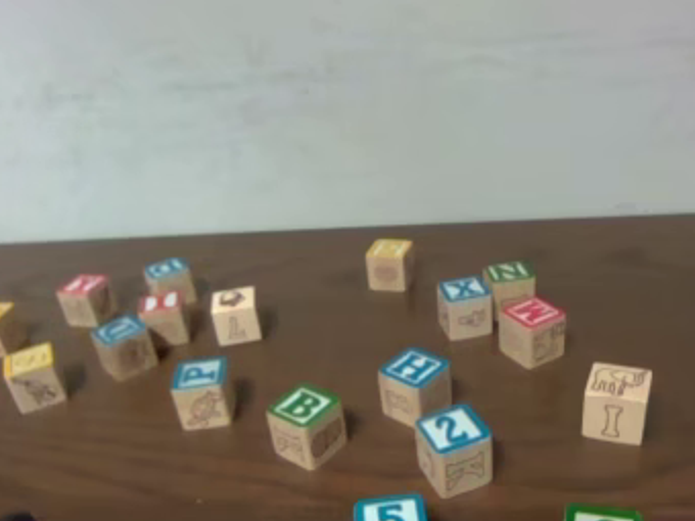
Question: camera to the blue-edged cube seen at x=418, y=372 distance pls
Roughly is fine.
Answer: 36 cm

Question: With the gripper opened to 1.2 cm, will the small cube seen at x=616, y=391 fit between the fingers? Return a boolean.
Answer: False

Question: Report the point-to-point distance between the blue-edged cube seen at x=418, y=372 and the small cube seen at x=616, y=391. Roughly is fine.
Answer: 10 cm

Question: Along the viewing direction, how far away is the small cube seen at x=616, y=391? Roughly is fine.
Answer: 33 cm

